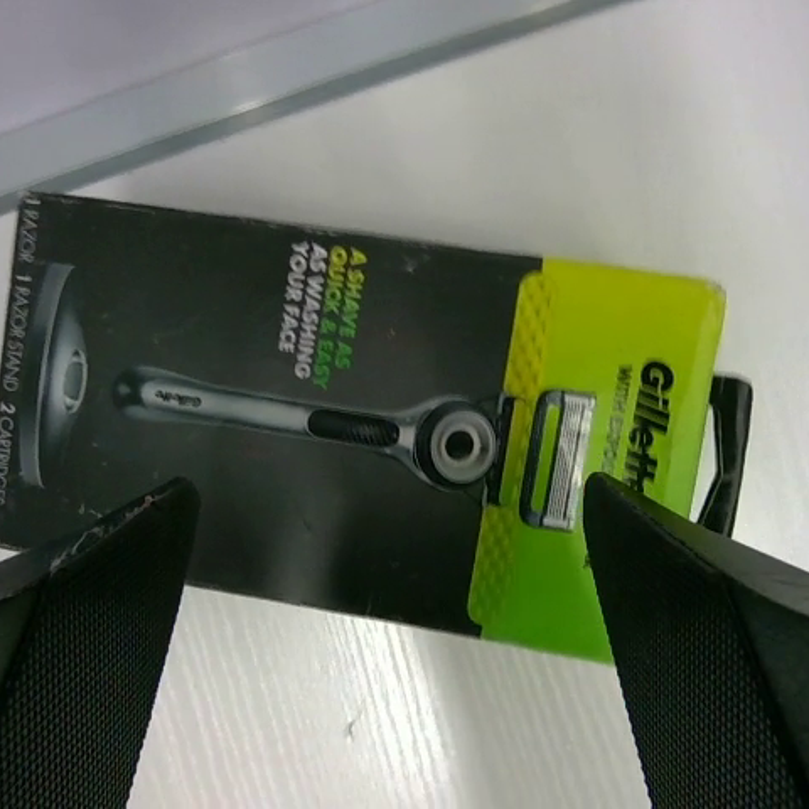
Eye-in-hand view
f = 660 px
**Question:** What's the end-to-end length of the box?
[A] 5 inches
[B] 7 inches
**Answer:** B

